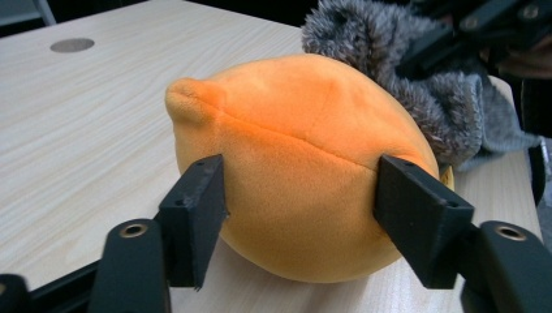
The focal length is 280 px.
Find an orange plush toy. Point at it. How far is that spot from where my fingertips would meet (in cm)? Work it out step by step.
Where the fingertips would meet: pixel (300, 175), depth ~ 11.4 cm
Orange plush toy: pixel (301, 123), depth ~ 9.4 cm
Ahead = object depth - fingertip depth = 9.4 - 11.4 = -2.0 cm
Right of the fingertips ~ -0.1 cm
Down from the fingertips ~ -1.9 cm
Straight-line distance = sqrt(ahead**2 + right**2 + down**2) = sqrt((-2.0)**2 + (-0.1)**2 + (-1.9)**2) = 2.8 cm
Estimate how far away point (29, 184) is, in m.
0.194
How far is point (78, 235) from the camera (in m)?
0.169
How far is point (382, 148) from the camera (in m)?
0.095
